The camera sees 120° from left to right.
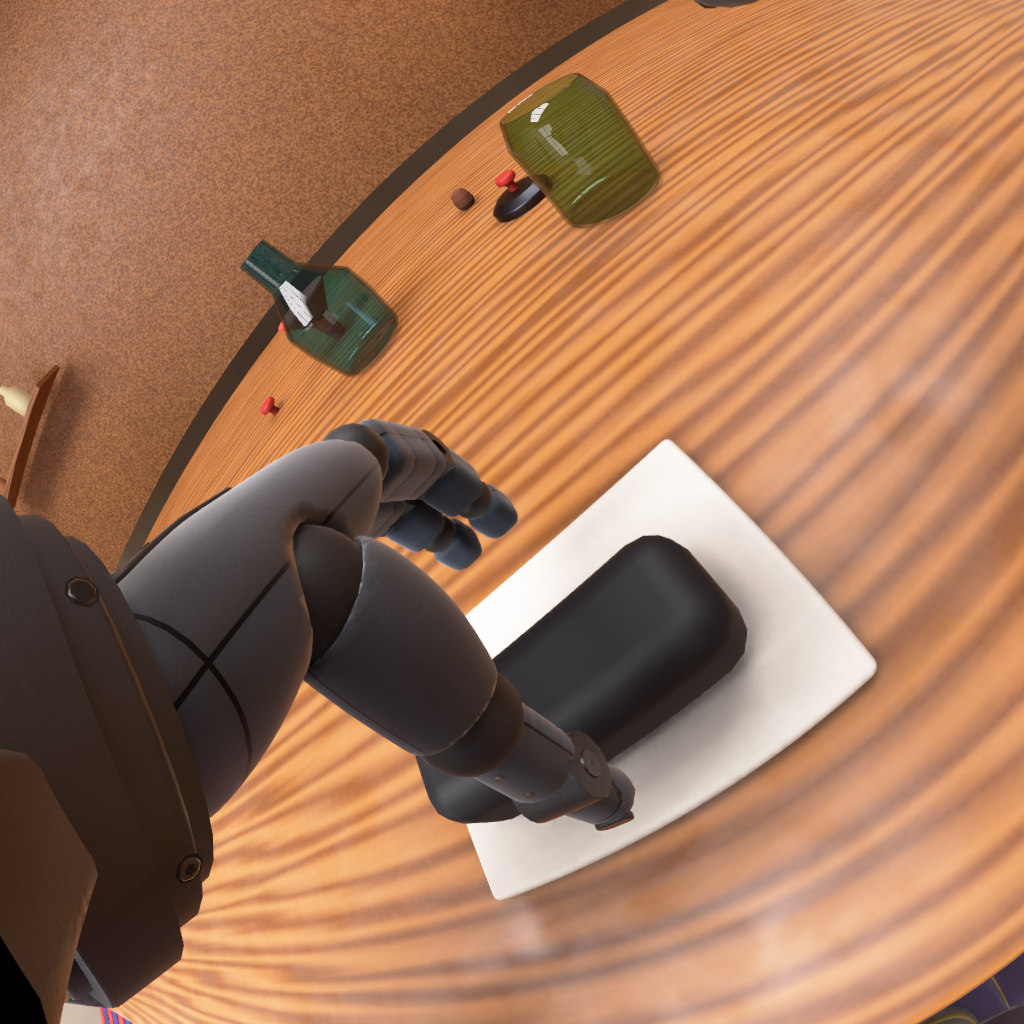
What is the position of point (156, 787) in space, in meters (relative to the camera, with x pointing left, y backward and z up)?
(0.033, -0.032, -0.026)

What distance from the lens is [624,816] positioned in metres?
0.10

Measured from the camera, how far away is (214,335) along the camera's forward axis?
1330mm

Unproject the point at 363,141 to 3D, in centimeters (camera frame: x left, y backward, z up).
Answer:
(44.5, -112.3, 110.9)

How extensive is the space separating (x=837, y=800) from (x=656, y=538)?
11.2 cm

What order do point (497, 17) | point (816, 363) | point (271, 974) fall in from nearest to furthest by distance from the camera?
point (816, 363) < point (271, 974) < point (497, 17)

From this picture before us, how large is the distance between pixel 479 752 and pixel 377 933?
9.20 inches

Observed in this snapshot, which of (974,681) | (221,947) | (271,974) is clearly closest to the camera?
(974,681)

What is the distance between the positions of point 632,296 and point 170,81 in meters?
1.59

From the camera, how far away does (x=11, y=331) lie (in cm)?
94.8

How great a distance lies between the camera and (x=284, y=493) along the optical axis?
74mm

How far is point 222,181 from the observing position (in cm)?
103.6

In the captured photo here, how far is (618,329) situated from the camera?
0.937 ft

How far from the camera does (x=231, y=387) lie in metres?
2.14

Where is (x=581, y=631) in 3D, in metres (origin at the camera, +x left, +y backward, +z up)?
(-0.021, -0.145, -0.036)

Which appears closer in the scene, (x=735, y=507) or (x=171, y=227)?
(x=735, y=507)

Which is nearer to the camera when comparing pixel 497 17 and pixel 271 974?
pixel 271 974

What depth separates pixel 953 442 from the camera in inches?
5.30

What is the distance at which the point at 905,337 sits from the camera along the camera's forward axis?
162 millimetres

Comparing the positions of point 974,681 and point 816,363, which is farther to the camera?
point 816,363

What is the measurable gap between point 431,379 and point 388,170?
1267 mm

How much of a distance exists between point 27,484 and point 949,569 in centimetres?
239.8
